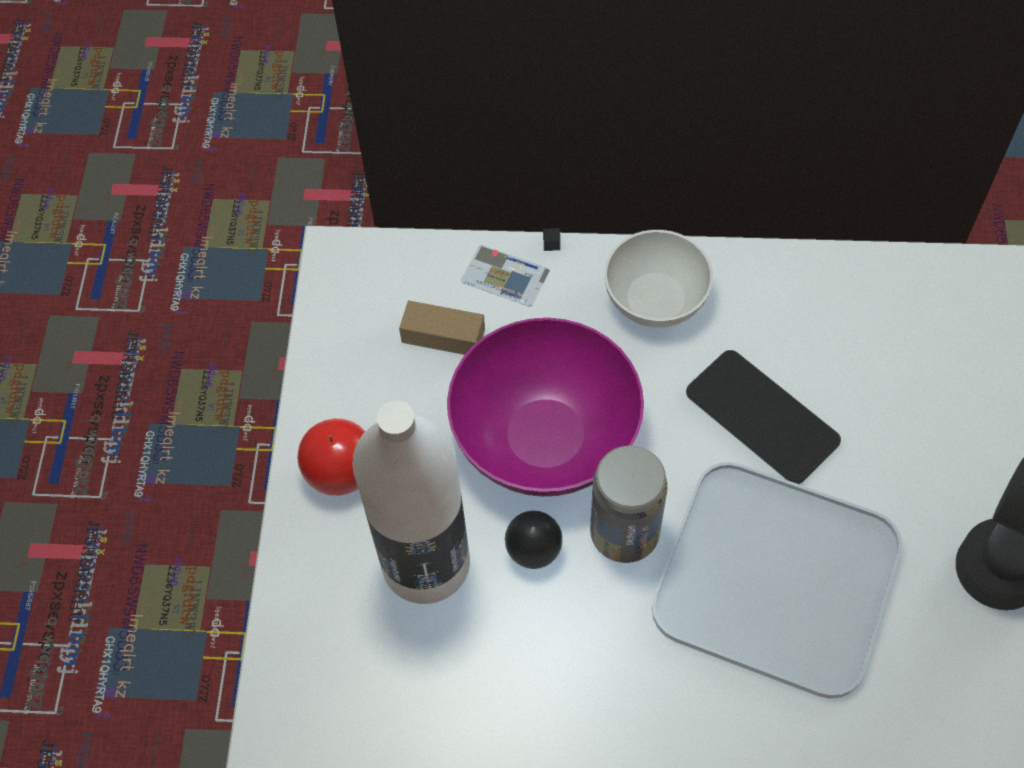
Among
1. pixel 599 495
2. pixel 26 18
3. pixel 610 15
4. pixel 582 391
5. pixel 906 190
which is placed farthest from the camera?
pixel 26 18

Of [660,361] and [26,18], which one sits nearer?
[660,361]

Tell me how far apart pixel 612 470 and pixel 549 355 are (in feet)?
0.71

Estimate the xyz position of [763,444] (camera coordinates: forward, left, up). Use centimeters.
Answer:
(145.8, -25.7, -6.2)

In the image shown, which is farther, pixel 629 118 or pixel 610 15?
pixel 629 118

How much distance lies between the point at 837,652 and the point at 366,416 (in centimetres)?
53.1

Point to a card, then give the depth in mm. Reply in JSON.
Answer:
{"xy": [505, 275], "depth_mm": 1574}

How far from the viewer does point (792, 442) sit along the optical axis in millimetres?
1459

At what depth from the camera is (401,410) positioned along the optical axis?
3.756ft

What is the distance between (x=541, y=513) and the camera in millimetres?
1385

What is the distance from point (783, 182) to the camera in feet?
6.79

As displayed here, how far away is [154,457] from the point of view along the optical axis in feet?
7.42

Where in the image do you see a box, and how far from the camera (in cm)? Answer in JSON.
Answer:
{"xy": [441, 327], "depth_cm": 150.8}

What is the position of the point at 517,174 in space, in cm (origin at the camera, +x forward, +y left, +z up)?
(208.5, -0.8, 30.6)

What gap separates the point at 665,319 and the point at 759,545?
0.25 m

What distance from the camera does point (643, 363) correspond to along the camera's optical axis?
1.52 metres

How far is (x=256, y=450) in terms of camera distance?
7.420ft

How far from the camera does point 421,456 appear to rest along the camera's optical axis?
3.839ft

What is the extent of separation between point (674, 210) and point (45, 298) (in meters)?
1.07
